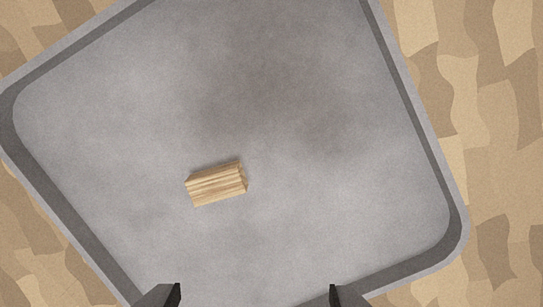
- Looking at this photo, what's the depth of the spot at (95,45)?
- 241 mm
- What's the z-distance of the block located at (217,183) from the camera?
- 250 mm
- Find the depth of the tray located at (219,103).
- 251 mm
- How far back from the lens is the spot at (198,231)?
- 285 mm
- What's the depth to the spot at (187,302)?
- 309 mm
- camera to the spot at (521,79) distance pls
- 240 mm
- Depth to the spot at (502,229), please.
- 277 mm
- i need the depth for the spot at (109,116)
- 257 mm
